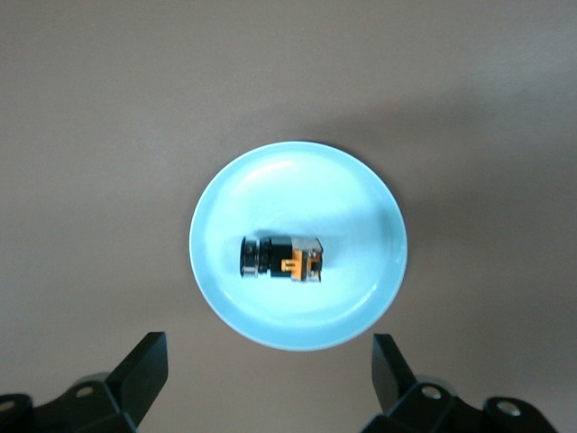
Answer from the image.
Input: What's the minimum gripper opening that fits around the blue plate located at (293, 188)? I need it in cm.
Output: 18 centimetres
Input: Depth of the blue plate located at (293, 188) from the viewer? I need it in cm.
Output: 30 centimetres
